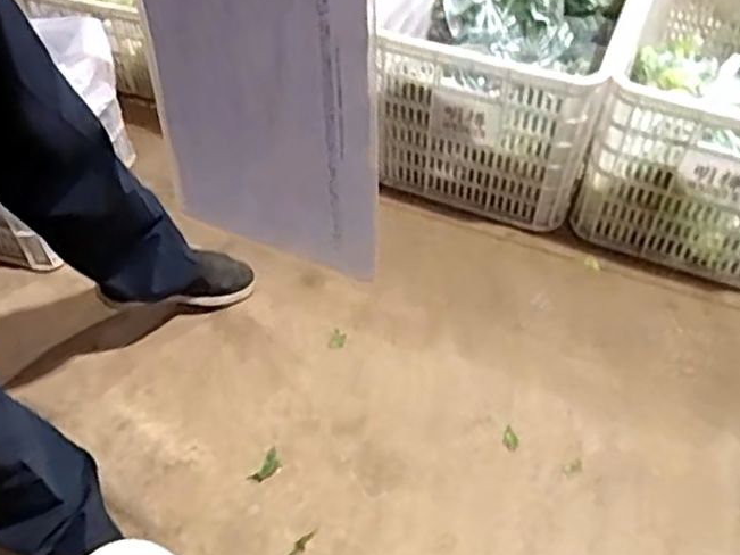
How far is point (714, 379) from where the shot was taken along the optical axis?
1.191 m

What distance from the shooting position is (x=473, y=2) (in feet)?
4.717

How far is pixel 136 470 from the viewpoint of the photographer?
1.102 meters

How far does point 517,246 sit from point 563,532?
512mm

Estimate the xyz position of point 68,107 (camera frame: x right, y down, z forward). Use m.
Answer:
(-0.317, -0.178, 0.778)

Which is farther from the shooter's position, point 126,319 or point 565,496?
point 126,319

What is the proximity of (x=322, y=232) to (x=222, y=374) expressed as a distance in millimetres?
655

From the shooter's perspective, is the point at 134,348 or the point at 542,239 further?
the point at 542,239

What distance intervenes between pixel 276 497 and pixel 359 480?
0.122m

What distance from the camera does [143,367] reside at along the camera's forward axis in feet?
3.954

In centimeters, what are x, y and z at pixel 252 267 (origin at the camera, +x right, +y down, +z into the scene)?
(-20.6, -1.7, 131.9)

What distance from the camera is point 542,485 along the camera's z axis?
3.632 ft

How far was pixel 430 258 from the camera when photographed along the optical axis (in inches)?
53.54

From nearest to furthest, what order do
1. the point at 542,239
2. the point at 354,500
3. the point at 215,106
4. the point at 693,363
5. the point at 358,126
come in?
1. the point at 358,126
2. the point at 215,106
3. the point at 354,500
4. the point at 693,363
5. the point at 542,239

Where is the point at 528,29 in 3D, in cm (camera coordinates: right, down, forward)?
(28.5, -45.2, 139.0)

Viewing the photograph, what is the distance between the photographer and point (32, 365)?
118.8 centimetres

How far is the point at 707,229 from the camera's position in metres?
1.257

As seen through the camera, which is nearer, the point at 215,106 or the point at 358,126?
the point at 358,126

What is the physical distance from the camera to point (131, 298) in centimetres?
111.0

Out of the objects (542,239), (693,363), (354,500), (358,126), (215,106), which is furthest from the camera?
(542,239)

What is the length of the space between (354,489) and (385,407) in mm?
136

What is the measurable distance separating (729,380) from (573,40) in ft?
2.101

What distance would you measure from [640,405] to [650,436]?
0.050 m
